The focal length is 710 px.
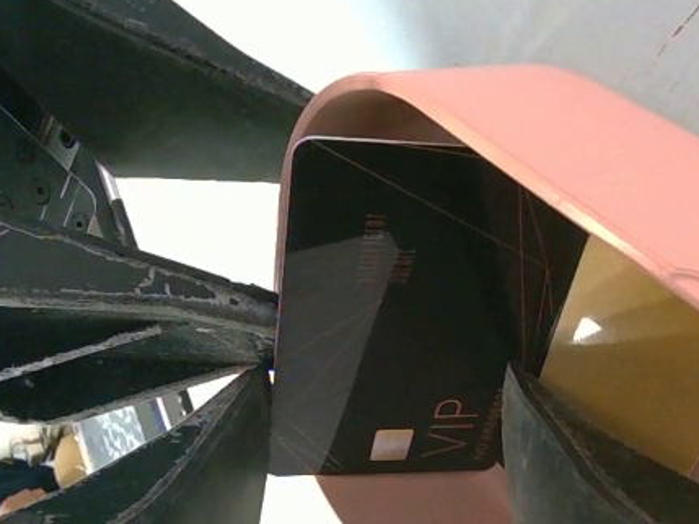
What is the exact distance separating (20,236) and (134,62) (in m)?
0.044

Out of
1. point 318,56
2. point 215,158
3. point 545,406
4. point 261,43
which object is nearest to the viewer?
point 545,406

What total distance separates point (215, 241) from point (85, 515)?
9.37 inches

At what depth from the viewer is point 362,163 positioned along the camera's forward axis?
11.7 centimetres

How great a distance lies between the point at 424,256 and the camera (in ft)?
0.409

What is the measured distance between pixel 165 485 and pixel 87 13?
0.294ft

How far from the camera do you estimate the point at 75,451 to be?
36.57 inches

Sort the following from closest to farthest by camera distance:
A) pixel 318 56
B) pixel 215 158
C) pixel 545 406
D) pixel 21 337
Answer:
pixel 545 406 → pixel 21 337 → pixel 215 158 → pixel 318 56

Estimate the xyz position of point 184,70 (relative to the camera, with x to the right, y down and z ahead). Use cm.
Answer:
(-3.1, -3.7, 13.9)

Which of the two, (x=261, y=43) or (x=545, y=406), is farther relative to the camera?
(x=261, y=43)

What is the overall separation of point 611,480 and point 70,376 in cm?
11.8

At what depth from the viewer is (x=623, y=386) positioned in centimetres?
12.0

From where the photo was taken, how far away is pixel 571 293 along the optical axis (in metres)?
0.125

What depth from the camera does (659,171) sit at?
87mm

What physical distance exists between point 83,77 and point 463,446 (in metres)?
0.109

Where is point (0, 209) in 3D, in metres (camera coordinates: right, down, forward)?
(-0.055, -0.008, 0.115)

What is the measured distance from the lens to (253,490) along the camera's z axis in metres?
0.123

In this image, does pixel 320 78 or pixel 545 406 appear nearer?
pixel 545 406

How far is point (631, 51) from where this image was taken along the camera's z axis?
11.6 cm

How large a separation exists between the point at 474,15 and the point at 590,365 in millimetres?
75

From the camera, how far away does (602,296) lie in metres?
0.119

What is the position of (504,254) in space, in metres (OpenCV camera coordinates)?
(0.028, -0.001, 0.126)
